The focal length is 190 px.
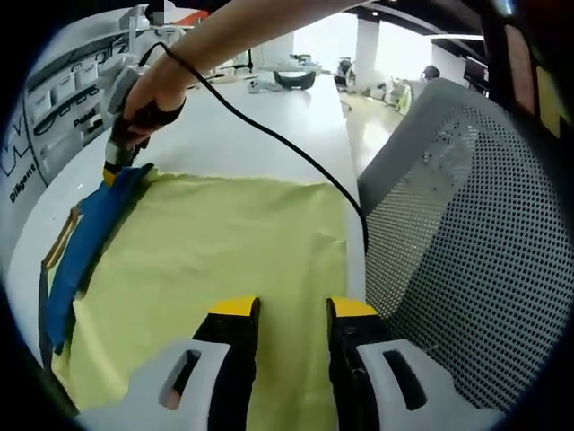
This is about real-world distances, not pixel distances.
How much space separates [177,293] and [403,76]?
18.265ft

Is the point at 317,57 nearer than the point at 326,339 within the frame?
No

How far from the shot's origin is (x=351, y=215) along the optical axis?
0.577ft

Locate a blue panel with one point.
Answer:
[90,233]

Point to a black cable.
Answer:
[270, 134]

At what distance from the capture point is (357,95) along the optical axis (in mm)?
4068

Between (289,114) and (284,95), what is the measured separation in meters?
0.233

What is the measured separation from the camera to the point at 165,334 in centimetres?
9.1

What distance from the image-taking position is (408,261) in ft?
0.458

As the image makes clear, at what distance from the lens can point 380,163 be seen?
0.663 ft

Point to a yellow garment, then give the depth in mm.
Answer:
[224,243], 149 mm

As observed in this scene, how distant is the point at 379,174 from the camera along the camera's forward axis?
0.672ft

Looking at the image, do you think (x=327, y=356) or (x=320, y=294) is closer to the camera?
(x=327, y=356)

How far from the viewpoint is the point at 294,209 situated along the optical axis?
177 mm

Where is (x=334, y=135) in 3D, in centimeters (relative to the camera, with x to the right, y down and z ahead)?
(7.6, -14.0, 30.9)

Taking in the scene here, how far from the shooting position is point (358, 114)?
9.730 ft

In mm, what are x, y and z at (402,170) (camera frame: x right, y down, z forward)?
(123, -49, 182)

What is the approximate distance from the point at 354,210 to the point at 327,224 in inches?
1.40

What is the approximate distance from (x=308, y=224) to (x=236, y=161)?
0.462ft

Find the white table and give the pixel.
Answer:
[241, 126]

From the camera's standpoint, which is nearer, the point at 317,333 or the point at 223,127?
the point at 317,333
